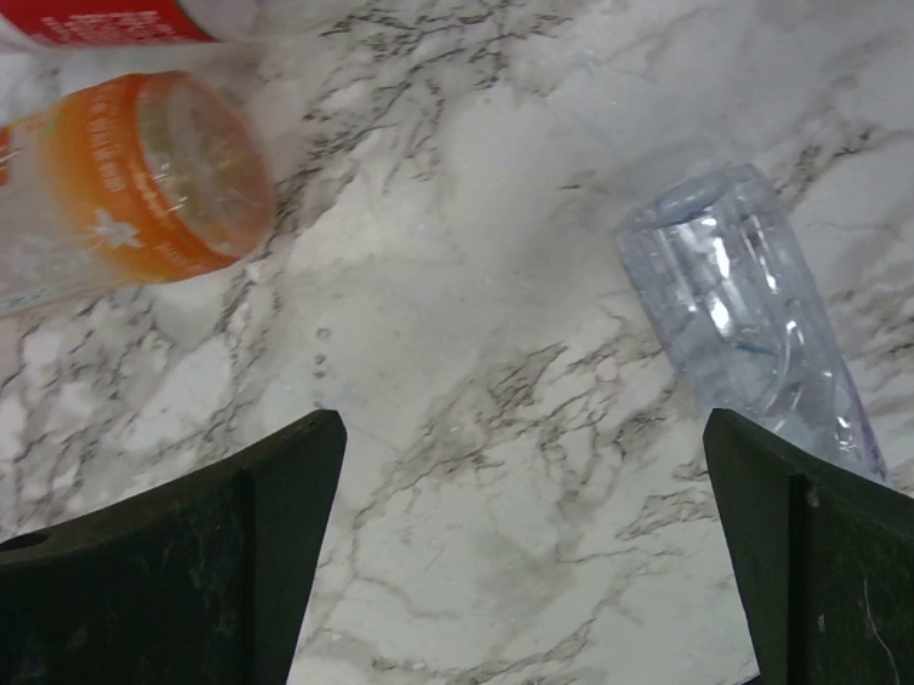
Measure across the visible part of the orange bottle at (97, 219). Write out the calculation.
Physical span ≈ 5.9 cm
Edges: (70, 95), (112, 287)
Span in pixels = √((112 - 70)² + (287 - 95)²) = 197 px
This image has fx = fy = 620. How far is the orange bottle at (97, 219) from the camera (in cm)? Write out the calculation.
Distance = focal length · physical span / span in pixels = 620 · 5.9 / 197 = 18.6 cm
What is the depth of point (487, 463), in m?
0.280
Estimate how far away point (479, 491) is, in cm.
28.6
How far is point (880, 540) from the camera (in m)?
0.075
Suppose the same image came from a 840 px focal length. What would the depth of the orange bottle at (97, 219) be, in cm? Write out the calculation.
Distance = focal length · physical span / span in pixels = 840 · 5.9 / 197 = 25.2 cm
